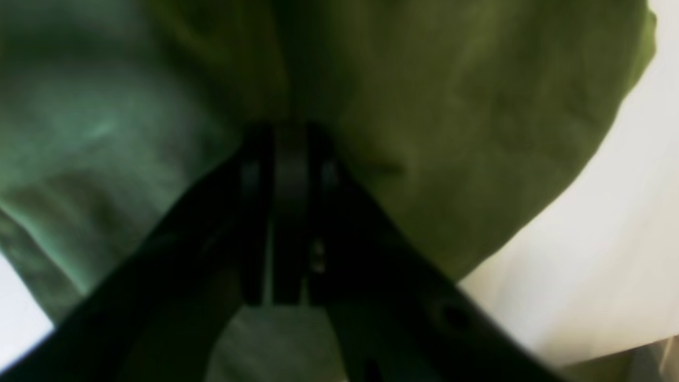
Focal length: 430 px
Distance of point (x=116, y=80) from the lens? Around 0.096 metres.
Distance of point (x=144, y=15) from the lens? Around 0.093 metres.
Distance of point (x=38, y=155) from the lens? Around 0.096 metres.
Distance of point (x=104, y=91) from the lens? Around 0.096 metres.
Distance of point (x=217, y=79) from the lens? Around 0.104 metres.
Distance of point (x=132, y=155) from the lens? Around 0.103 metres.
